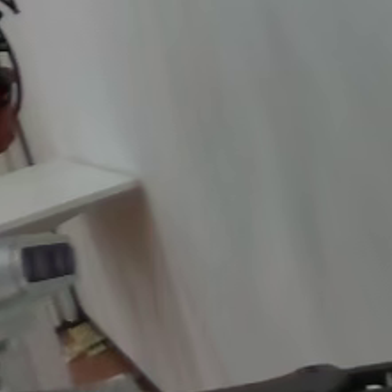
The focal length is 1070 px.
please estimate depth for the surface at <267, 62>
approx. 131 cm
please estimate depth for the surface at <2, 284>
approx. 46 cm
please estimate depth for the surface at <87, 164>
approx. 262 cm
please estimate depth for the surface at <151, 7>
approx. 169 cm
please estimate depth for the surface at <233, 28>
approx. 138 cm
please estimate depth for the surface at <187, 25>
approx. 156 cm
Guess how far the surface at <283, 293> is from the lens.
approx. 153 cm
